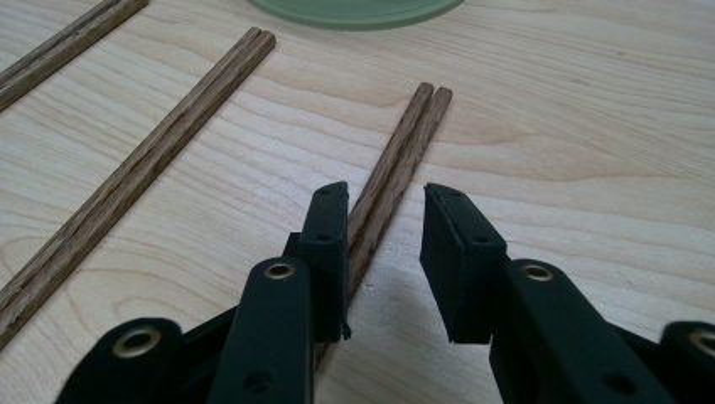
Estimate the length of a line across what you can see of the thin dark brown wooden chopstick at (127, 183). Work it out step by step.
Actual span ≈ 1.3 cm
Edges: (115, 172), (140, 195)
Span in pixels = sqrt((140 - 115)^2 + (195 - 172)^2) = 34 px
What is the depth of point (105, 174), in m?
0.14
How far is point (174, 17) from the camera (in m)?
0.20
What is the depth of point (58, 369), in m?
0.11
